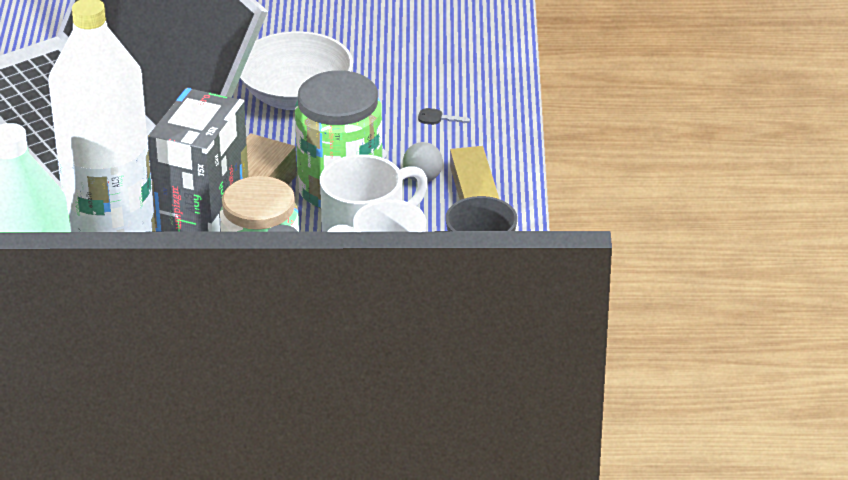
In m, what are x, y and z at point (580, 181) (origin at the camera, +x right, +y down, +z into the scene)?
(0.254, -0.095, 4.014)

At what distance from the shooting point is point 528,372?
1.871m

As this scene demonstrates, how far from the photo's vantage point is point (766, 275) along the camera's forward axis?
382.0cm

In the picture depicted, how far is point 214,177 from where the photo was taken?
2.441m

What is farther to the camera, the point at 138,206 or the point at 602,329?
the point at 138,206

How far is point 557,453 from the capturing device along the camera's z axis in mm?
1922

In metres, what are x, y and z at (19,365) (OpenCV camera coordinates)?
(-0.305, 0.095, 1.868)

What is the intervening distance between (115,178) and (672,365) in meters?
1.448

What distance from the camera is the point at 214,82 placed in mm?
2598

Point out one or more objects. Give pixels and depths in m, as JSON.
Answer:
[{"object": "jar", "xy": [334, 125], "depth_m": 2.512}, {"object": "key", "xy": [437, 116], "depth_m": 2.710}]

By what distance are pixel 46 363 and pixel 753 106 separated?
248.1cm

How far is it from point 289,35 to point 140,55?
6.97 inches

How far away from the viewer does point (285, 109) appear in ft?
8.896

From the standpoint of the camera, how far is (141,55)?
106.24 inches

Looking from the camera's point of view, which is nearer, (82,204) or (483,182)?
(82,204)

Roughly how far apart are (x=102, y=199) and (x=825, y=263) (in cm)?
171.9

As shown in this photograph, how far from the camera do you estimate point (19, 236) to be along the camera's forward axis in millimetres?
1811

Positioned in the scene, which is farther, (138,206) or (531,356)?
(138,206)
